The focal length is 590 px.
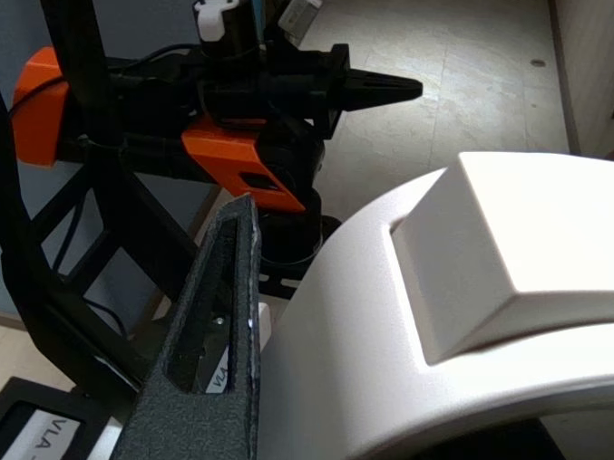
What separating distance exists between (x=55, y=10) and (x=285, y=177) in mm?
379

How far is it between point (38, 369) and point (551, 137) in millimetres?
1753

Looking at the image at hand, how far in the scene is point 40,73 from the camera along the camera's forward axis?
1.964 feet

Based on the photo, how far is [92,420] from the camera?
517 mm

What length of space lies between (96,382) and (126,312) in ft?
3.62

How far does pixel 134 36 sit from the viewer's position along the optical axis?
106.1 centimetres

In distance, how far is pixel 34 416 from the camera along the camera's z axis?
1.695ft

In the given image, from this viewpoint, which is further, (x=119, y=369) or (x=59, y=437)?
(x=59, y=437)

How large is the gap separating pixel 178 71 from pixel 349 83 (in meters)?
0.17

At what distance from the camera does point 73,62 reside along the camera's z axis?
240mm

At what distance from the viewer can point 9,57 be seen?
32.43 inches

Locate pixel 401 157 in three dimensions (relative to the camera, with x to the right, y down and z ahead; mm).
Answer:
(306, -242, 1963)

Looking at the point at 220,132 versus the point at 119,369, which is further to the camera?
the point at 220,132

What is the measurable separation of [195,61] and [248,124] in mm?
79

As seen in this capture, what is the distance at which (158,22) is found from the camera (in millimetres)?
1147

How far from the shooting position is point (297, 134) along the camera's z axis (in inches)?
21.01

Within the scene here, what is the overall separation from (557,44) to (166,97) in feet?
8.00

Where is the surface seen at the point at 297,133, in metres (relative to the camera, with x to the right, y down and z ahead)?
(-0.010, -0.088, 0.534)

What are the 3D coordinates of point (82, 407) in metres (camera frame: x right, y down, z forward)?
(-0.207, 0.163, 0.526)

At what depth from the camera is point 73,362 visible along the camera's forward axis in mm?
268
